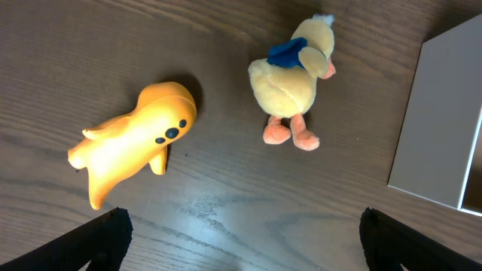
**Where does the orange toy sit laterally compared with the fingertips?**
It comes to 11.5 cm to the left.

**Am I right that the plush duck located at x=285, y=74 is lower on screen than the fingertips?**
No.

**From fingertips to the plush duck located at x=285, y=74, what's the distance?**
Close to 18.0 cm.

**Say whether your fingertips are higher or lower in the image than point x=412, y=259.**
In the image, the fingertips appear higher than point x=412, y=259.

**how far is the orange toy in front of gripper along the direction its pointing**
14.0 cm or so.

